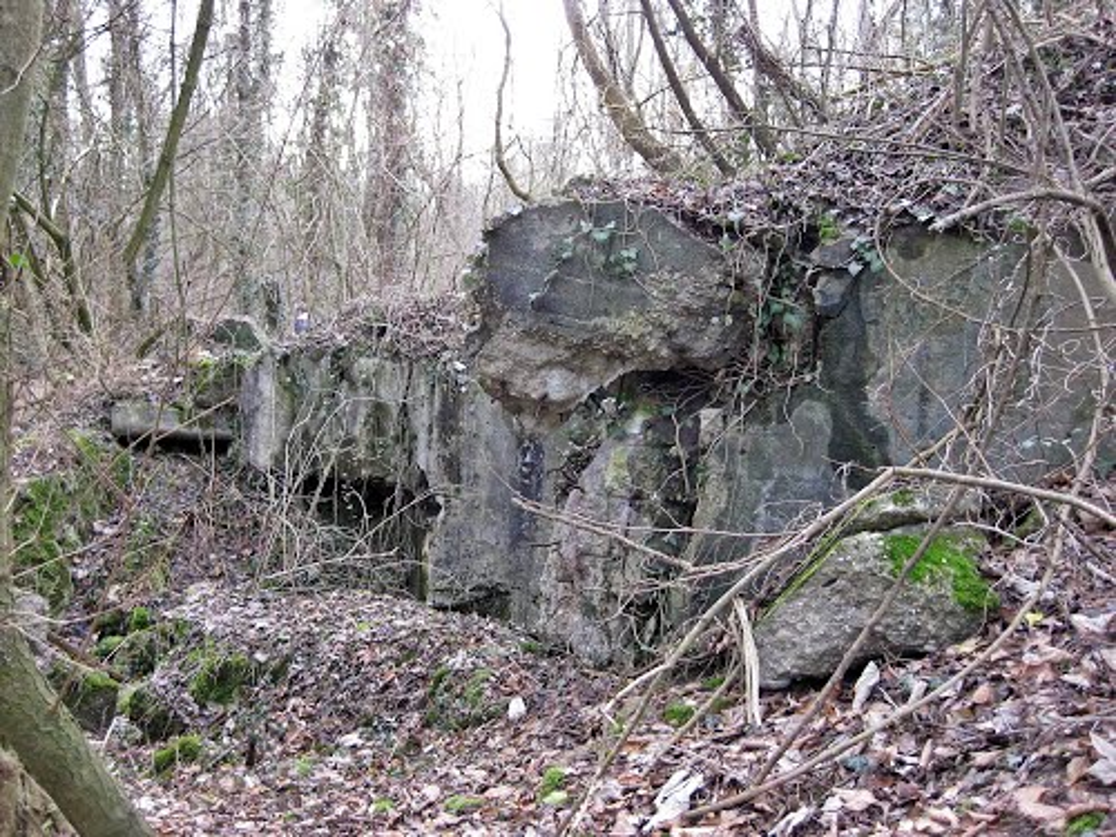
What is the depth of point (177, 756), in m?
6.250
